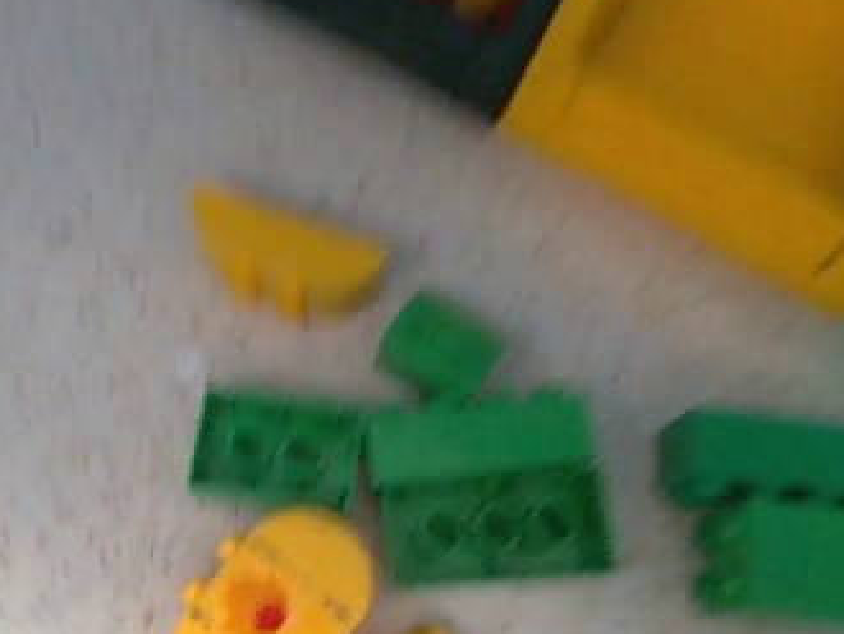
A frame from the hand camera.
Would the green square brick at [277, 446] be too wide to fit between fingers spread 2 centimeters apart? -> yes
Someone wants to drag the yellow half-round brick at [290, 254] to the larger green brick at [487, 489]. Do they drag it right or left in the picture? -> right
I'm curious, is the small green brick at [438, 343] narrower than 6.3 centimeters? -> yes
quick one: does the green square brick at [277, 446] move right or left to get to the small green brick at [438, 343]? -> right
